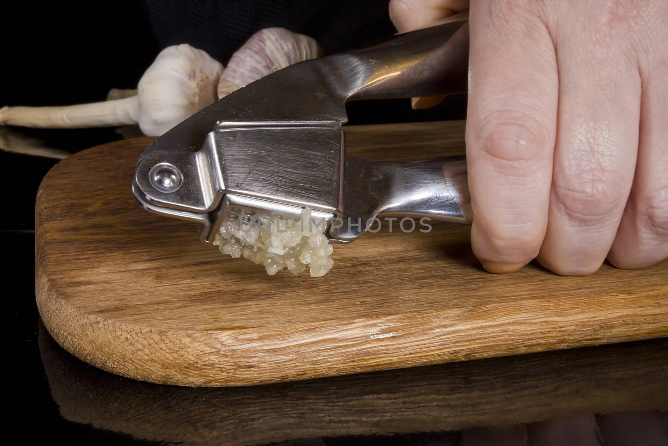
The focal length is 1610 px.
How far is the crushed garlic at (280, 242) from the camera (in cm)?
40.1
